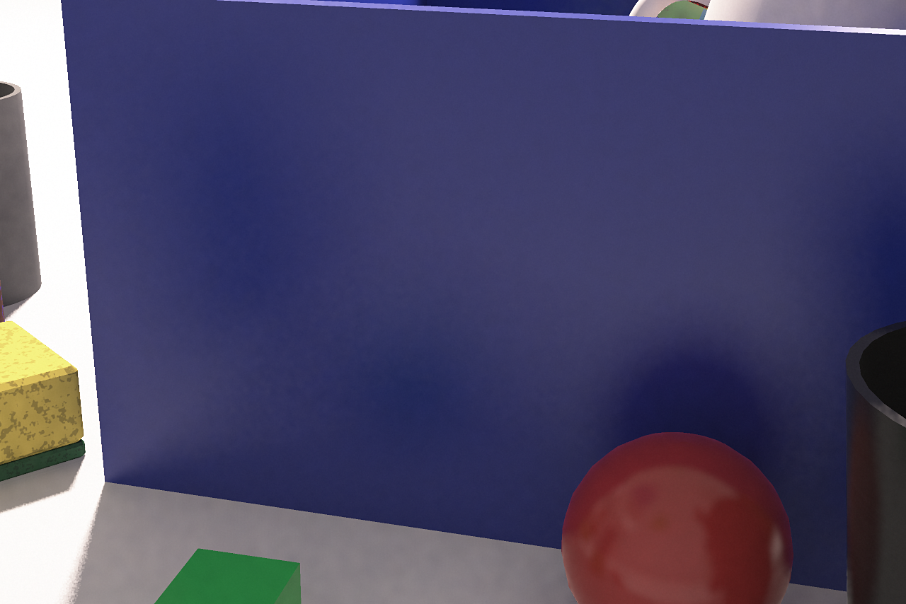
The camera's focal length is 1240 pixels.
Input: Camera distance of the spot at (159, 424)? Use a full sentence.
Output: The camera sees the spot at (159, 424) at a depth of 42.5 centimeters.
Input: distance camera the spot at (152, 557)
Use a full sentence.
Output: The photo places the spot at (152, 557) at a depth of 39.4 centimeters.
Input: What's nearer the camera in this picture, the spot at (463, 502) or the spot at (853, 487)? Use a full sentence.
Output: Of the spot at (463, 502) and the spot at (853, 487), nearest the camera position is the spot at (853, 487).
